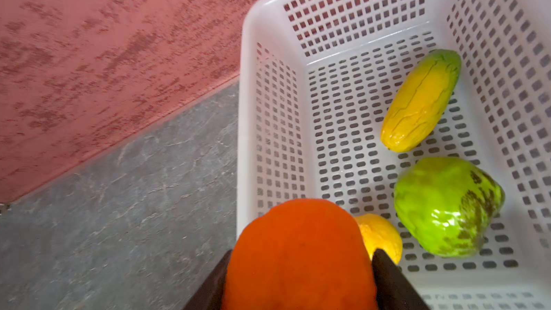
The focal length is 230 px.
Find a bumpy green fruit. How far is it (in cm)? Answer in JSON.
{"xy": [448, 198], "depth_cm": 16.8}
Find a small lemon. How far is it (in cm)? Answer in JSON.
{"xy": [381, 235], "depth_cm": 20.3}
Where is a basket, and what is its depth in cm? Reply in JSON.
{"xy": [540, 119], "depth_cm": 17.6}
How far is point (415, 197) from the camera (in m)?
0.184
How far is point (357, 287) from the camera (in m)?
0.071
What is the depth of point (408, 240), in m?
0.236
